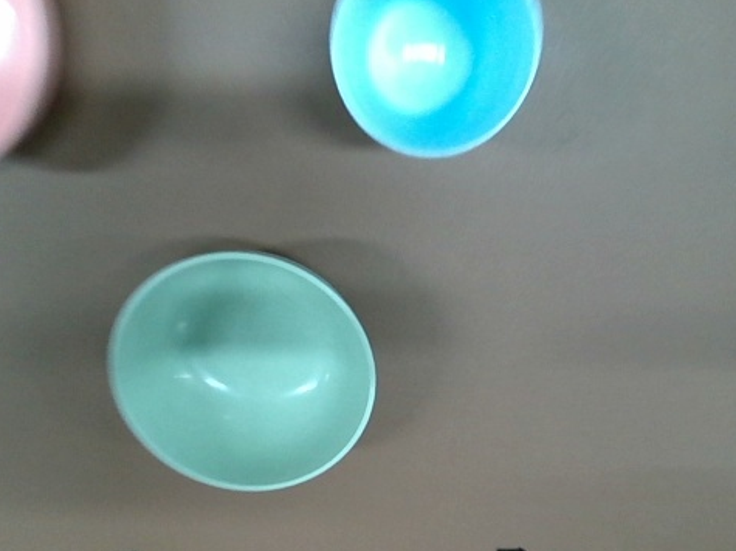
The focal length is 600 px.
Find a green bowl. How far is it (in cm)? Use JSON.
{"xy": [244, 376], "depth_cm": 35.5}
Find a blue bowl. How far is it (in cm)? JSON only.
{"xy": [434, 44], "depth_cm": 28.5}
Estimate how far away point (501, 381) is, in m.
0.36
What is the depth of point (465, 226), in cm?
32.5
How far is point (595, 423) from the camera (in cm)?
37.2
